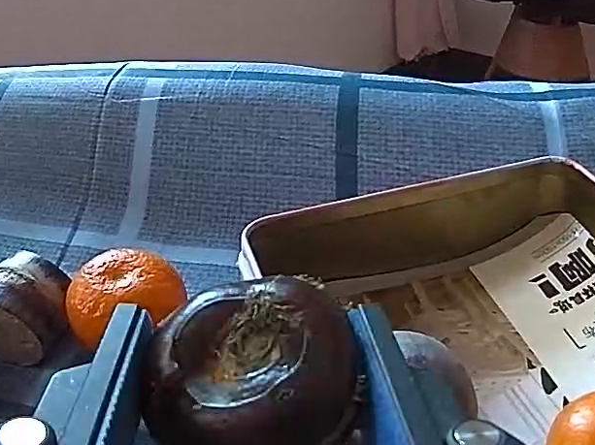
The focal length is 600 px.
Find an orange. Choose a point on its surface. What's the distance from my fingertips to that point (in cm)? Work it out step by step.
Where the fingertips would meet: pixel (248, 330), depth ≈ 12.9 cm
Orange: pixel (126, 275), depth ≈ 21.6 cm
Ahead = object depth - fingertip depth = 21.6 - 12.9 = 8.7 cm
Right of the fingertips ≈ -4.4 cm
Down from the fingertips ≈ 0.4 cm
Total distance = √(ahead² + right² + down²) = √(8.7² + (-4.4)² + 0.4²) = 9.8 cm
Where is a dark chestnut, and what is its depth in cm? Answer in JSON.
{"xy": [249, 376], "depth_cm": 9.8}
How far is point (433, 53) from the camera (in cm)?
233.2
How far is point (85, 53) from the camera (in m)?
1.354
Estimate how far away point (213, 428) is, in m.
0.094
